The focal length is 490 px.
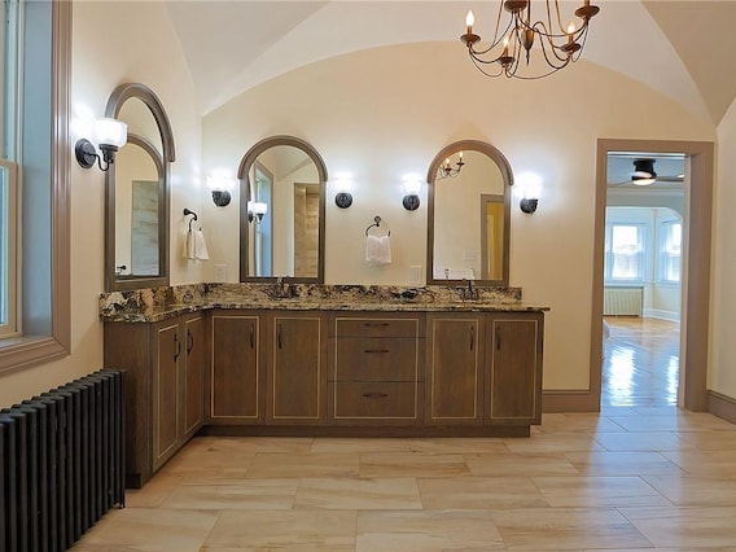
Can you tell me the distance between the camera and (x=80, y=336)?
240 cm

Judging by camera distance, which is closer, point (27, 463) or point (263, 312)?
point (27, 463)

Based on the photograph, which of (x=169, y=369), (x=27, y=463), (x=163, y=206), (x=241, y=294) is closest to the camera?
(x=27, y=463)

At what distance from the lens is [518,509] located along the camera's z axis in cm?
238

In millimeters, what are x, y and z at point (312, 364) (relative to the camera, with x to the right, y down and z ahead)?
(-377, 611, 3356)

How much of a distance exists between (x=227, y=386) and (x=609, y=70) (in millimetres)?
3845

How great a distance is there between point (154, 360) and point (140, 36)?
1.91m

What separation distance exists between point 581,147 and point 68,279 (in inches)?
145

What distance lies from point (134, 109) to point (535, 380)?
3.12 meters

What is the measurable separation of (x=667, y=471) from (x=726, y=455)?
1.90ft

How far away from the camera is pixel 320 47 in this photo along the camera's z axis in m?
3.72

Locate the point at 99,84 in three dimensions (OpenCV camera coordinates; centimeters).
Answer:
(-139, -99, 255)

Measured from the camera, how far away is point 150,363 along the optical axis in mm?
2571

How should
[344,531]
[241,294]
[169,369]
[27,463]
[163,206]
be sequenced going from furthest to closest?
1. [241,294]
2. [163,206]
3. [169,369]
4. [344,531]
5. [27,463]

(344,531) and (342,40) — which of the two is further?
(342,40)

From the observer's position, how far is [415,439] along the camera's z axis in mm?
3385

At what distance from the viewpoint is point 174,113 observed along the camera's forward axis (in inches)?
135

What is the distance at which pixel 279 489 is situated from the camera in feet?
8.59

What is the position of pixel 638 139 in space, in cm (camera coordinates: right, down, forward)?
(222, -112, 395)

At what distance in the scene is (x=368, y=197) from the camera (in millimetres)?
3892

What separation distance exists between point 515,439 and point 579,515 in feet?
3.40

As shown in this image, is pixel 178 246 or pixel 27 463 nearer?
pixel 27 463

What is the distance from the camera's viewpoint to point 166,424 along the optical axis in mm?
2733
